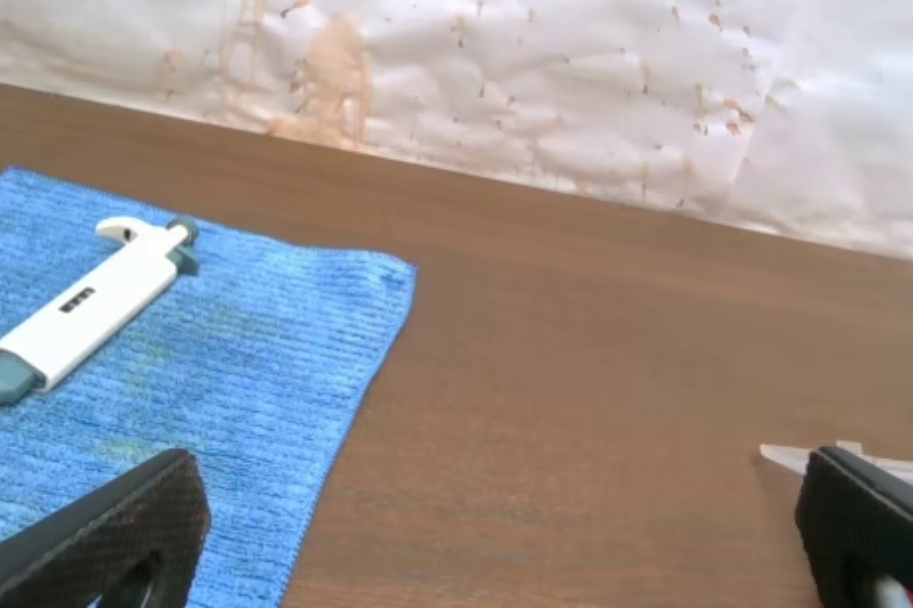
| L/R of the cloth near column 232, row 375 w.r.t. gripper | left |
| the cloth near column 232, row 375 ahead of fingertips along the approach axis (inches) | 7.4 |
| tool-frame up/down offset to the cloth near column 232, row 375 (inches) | down 5.1 |
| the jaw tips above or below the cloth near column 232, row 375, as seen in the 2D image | below |
